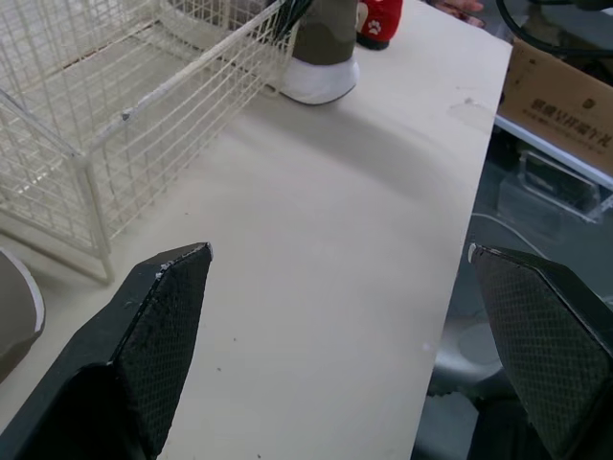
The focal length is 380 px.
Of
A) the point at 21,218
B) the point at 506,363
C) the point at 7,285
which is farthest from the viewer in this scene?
the point at 21,218

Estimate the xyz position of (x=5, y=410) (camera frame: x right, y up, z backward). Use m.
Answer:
(-0.143, -0.086, -0.176)

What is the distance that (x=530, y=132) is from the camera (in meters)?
1.247

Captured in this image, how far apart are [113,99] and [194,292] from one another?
11.64 inches

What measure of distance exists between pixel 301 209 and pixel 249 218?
0.143 feet

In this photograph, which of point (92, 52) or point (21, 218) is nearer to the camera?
point (21, 218)

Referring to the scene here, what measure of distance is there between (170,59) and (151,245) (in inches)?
8.44

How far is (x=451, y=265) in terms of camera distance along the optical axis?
1.009 ft

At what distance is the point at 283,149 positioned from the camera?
33.7 centimetres

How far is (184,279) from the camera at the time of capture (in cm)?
7.9

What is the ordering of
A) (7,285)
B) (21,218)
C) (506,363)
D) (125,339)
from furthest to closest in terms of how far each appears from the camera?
(21,218), (7,285), (506,363), (125,339)

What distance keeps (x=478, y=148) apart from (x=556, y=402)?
1.330 ft

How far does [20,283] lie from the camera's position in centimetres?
17.3

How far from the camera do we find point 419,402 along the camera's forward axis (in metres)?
0.234

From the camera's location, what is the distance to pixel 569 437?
0.065m

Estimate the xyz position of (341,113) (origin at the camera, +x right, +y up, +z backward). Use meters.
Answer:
(0.035, 0.120, -0.393)

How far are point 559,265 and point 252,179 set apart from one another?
254mm

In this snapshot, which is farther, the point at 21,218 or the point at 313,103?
the point at 313,103

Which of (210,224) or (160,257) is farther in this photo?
(210,224)

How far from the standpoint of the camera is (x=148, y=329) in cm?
6.5

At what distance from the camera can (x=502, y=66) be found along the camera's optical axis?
1.889ft

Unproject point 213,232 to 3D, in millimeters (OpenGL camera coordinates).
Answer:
(-67, -3, -267)

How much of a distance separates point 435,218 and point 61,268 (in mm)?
286
